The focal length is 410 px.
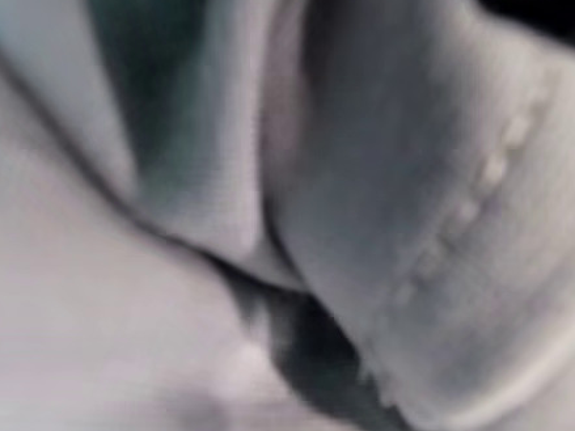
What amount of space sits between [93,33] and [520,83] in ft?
0.181

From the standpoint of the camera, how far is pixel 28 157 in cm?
6.0

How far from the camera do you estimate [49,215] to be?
2.39 inches

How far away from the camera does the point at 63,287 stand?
0.062 m

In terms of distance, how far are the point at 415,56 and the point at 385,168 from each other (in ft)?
0.048

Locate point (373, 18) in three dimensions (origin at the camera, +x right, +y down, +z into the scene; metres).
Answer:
(0.012, -0.026, 0.055)

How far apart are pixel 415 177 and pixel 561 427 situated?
0.042m

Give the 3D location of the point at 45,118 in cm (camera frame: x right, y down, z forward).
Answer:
(-3.2, -1.3, 6.1)

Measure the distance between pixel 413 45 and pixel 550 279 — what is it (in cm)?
3.5

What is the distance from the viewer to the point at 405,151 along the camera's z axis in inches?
2.11

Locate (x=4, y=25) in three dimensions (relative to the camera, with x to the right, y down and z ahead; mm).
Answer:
(-35, -24, 58)

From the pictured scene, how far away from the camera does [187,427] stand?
0.217 feet

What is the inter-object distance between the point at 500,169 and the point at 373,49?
0.023 metres

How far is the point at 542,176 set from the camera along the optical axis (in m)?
0.048

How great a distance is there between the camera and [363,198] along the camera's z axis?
5.7 centimetres

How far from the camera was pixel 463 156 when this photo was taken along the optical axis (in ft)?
0.163

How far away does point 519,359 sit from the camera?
50mm
